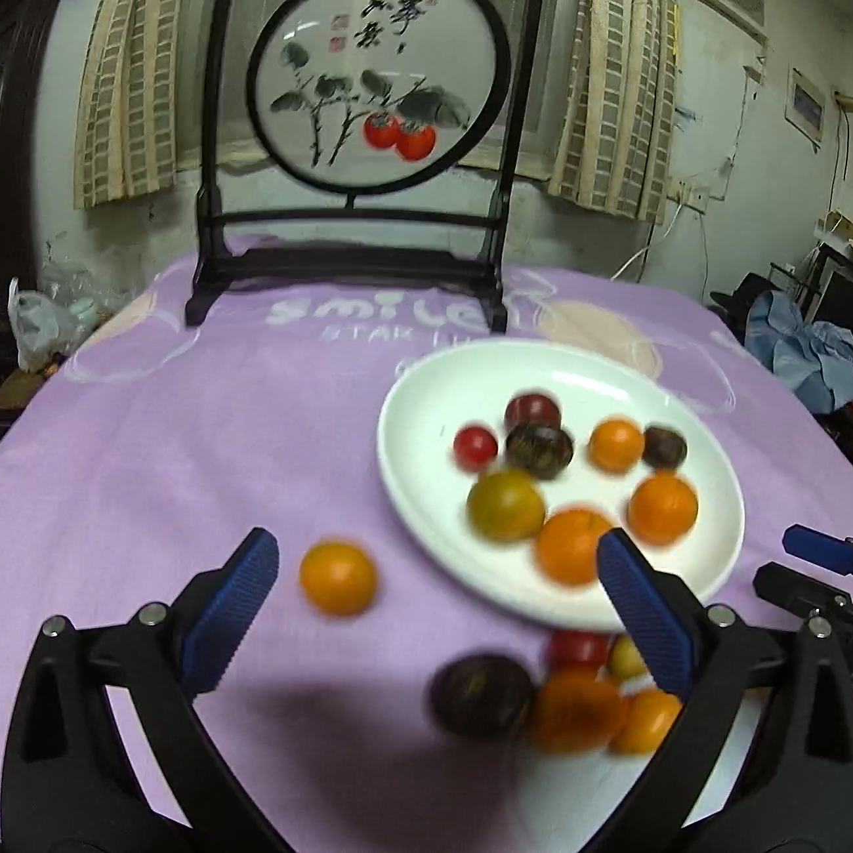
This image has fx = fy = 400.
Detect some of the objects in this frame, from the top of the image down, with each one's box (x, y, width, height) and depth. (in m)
1. red tomato: [364, 112, 37, 37]; 0.337 m
2. red tomato: [396, 122, 40, 39]; 0.339 m
3. white plate: [377, 340, 367, 292]; 0.275 m
4. red tomato: [505, 393, 57, 39]; 0.259 m
5. orange fruit: [589, 419, 56, 56]; 0.248 m
6. dark purple fruit: [505, 423, 69, 57]; 0.233 m
7. red tomato: [453, 425, 45, 48]; 0.243 m
8. dark purple fruit: [642, 426, 46, 44]; 0.260 m
9. orange fruit: [627, 472, 72, 74]; 0.200 m
10. orange fruit: [535, 508, 79, 79]; 0.180 m
11. orange fruit: [299, 541, 79, 75]; 0.162 m
12. red tomato: [545, 631, 65, 42]; 0.151 m
13. dark purple fruit: [428, 654, 107, 85]; 0.127 m
14. orange fruit: [528, 669, 99, 85]; 0.117 m
15. orange fruit: [611, 689, 71, 66]; 0.117 m

